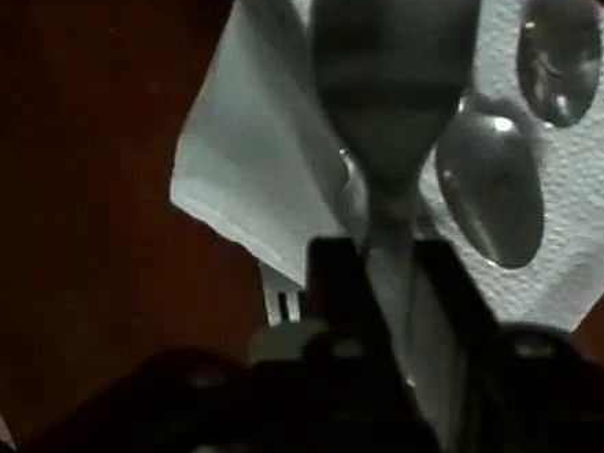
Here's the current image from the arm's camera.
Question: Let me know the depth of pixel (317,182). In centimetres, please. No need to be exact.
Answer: around 33 cm

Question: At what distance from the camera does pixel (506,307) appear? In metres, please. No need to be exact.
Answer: around 0.36 m

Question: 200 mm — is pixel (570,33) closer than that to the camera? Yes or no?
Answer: no

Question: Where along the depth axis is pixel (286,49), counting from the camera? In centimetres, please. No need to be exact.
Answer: around 32 cm

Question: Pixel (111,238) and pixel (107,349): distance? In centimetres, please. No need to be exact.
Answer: around 4 cm

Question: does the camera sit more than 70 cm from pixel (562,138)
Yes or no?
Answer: no

